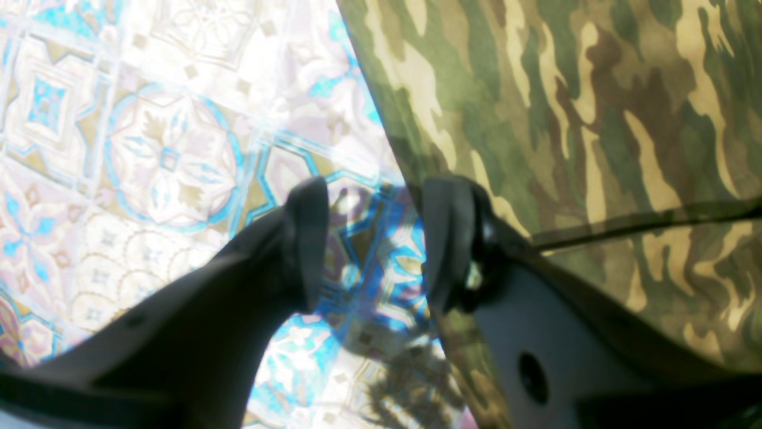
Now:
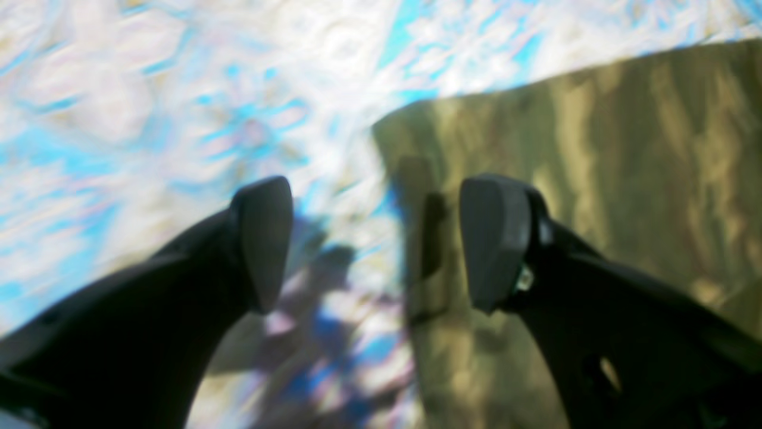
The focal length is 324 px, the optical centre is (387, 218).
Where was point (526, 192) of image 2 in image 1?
on the gripper
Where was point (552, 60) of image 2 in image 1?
out of view
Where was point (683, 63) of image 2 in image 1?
out of view
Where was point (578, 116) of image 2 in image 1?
out of view
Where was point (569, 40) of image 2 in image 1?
out of view
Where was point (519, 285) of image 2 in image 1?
on the gripper
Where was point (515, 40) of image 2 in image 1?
out of view
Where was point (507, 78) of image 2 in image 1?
out of view
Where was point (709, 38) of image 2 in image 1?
out of view
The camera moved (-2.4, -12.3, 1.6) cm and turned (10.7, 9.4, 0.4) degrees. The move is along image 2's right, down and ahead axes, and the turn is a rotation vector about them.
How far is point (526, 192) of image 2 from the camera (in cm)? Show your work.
Same point in image 1: it moves with the camera, so can't triangulate
Depth ≈ 7.9 cm
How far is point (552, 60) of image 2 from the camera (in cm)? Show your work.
Same point in image 1: out of view, so can't triangulate
Depth ≈ 19.0 cm
